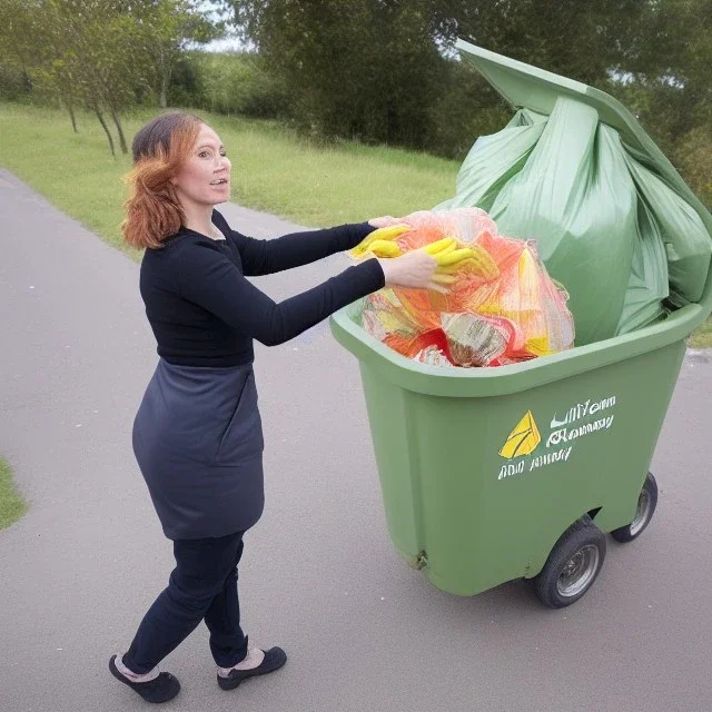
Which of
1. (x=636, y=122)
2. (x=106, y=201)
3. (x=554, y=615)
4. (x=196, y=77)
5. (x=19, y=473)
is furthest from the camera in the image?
(x=196, y=77)

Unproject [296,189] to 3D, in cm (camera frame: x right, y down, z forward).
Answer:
(-76, -213, 928)

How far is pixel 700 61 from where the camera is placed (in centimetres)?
1867

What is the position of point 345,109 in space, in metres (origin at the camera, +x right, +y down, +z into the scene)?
(-0.28, -6.49, 19.06)

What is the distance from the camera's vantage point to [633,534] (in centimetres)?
285

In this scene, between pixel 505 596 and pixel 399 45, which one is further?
pixel 399 45

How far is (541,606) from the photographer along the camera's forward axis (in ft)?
8.35

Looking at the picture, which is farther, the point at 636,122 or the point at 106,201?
the point at 106,201

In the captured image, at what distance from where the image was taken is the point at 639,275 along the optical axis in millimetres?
2291

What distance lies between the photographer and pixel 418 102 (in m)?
20.0

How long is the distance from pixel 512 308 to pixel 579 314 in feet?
1.18

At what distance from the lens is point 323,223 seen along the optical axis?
295 inches

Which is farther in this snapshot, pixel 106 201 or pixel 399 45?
pixel 399 45

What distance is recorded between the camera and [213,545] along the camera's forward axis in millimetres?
1924

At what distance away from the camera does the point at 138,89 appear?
17.6 m

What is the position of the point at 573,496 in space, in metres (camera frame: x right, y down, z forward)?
(0.69, 0.45, 2.30)

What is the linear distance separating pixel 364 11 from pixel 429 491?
17.8 meters

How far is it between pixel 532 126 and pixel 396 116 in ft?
61.4

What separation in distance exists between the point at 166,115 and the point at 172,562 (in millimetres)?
1775

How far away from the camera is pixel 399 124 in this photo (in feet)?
66.9

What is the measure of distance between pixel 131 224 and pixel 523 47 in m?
18.0

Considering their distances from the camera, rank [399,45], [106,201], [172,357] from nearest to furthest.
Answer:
[172,357]
[106,201]
[399,45]

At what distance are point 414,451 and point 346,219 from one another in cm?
575
